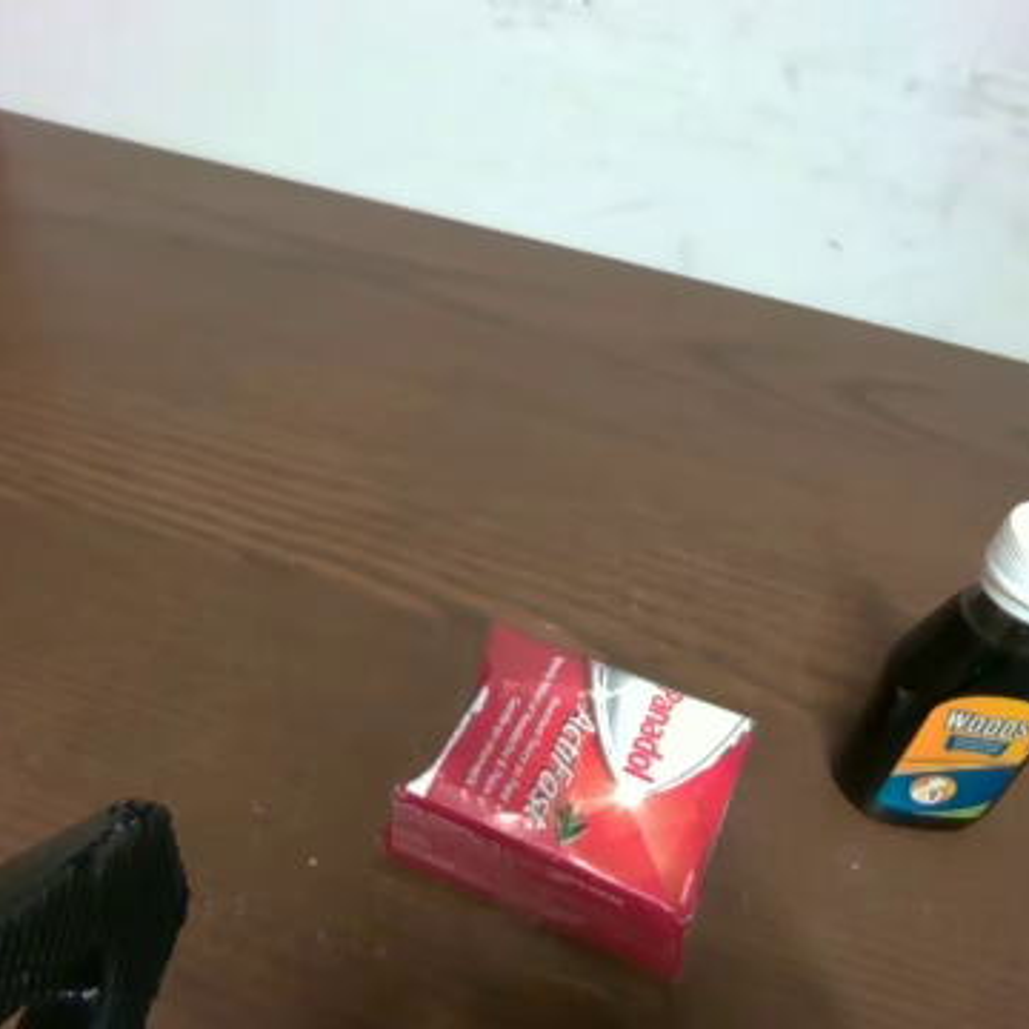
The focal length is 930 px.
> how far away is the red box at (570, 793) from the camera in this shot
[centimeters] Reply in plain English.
From the lens, the red box at (570, 793) is about 25 cm away.
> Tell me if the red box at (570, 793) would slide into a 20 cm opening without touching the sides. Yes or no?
yes
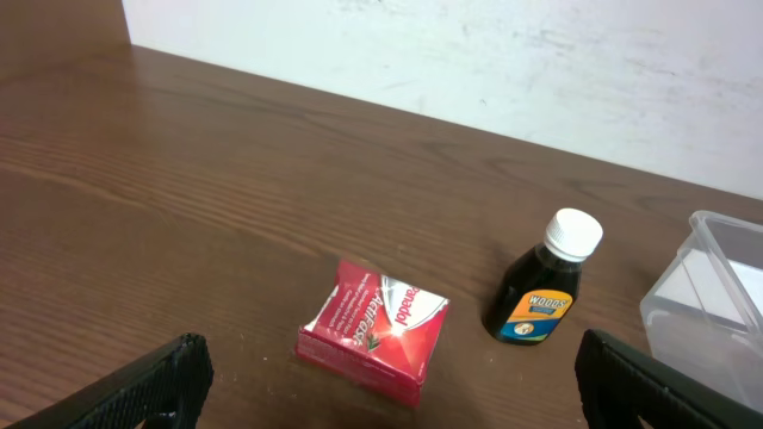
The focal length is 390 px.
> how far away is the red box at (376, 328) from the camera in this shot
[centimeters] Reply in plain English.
From the lens, the red box at (376, 328) is about 25 cm away.
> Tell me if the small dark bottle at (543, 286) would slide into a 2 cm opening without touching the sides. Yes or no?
no
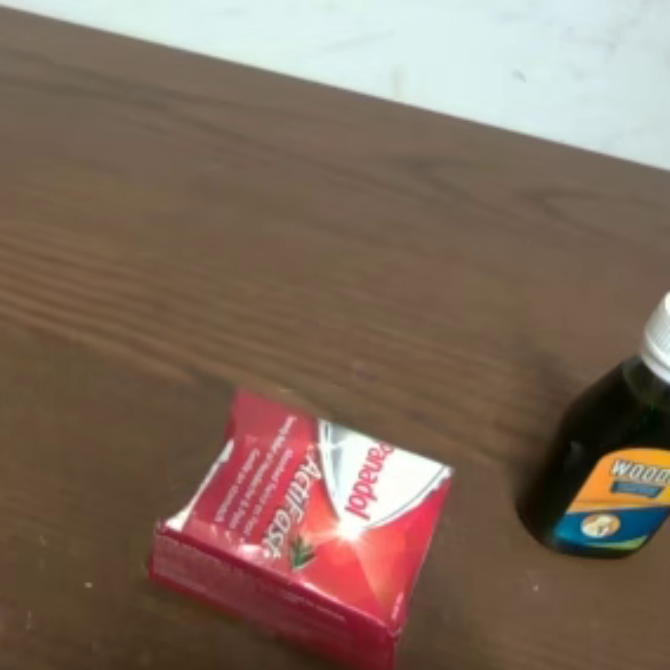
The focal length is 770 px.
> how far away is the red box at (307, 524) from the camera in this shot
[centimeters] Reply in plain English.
From the lens, the red box at (307, 524) is about 25 cm away.
